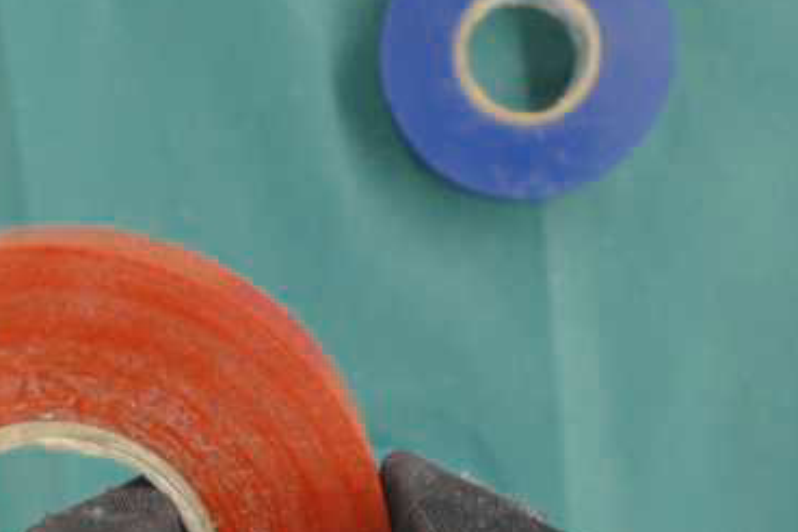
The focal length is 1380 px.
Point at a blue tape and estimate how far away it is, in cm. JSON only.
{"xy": [530, 156], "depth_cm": 36.1}
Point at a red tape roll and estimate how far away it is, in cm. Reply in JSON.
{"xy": [130, 338], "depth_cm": 14.0}
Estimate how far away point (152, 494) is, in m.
0.15
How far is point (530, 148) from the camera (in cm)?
36.1
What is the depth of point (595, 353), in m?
0.38
